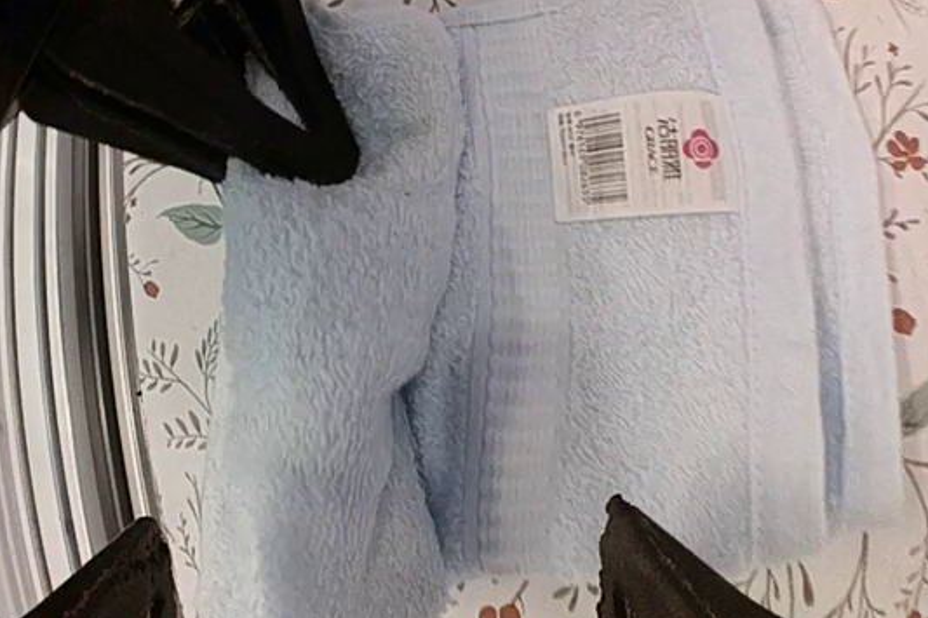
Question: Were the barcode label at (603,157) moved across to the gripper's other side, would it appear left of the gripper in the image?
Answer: Yes.

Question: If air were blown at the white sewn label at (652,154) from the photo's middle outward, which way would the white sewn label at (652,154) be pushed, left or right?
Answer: Right.

